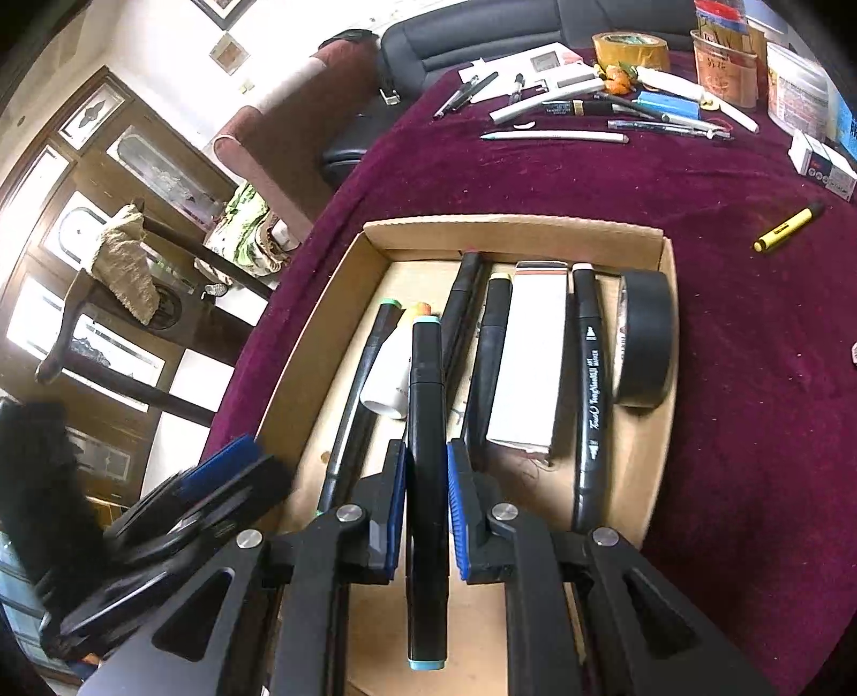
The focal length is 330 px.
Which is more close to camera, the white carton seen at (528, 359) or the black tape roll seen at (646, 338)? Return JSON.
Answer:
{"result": "black tape roll"}
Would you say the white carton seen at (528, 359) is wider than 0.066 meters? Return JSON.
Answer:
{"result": false}
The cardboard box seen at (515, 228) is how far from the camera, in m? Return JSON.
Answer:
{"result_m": 0.167}
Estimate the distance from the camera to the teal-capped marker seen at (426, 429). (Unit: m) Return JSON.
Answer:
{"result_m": 0.120}
